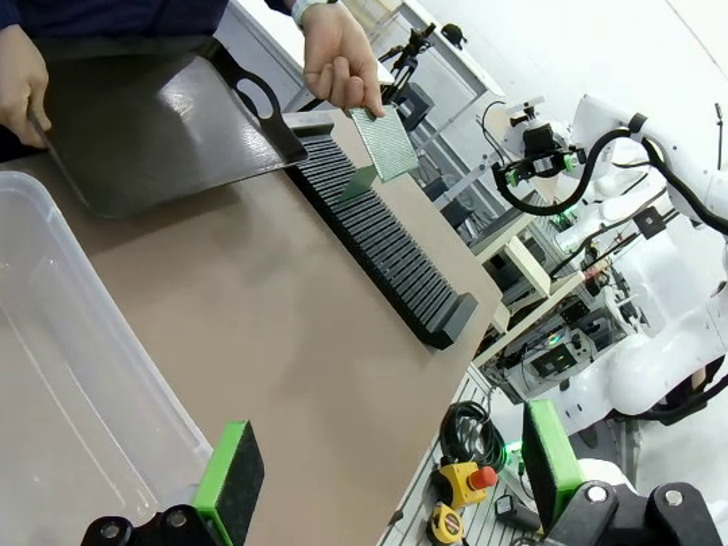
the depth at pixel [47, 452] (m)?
0.322 m.
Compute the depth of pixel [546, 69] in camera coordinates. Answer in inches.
117.9 in.
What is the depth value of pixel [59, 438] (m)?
0.336 m.
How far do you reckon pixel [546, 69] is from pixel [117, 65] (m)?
3.096 m.
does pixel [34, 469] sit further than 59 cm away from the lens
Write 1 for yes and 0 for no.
0
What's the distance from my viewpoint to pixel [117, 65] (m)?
0.580 m.
